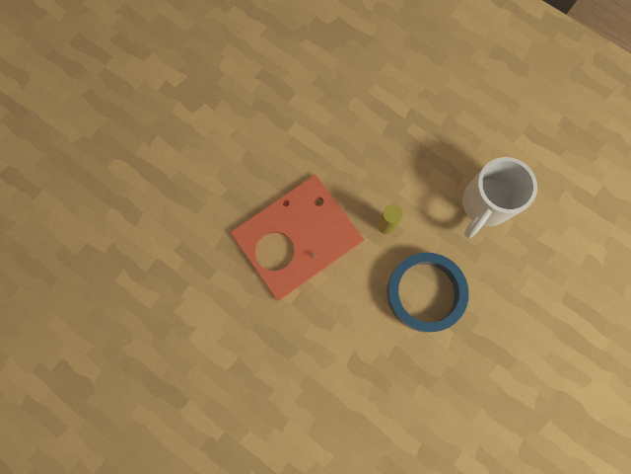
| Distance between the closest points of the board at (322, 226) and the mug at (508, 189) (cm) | 12.7 centimeters |
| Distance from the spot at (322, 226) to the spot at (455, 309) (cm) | 19.8 centimeters |
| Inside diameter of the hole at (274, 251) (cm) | 5.2 centimeters |
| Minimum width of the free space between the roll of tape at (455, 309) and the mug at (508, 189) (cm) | 3.4 centimeters |
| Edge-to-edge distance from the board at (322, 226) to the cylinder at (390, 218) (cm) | 2.5 centimeters |
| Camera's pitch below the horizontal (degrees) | 78 degrees |
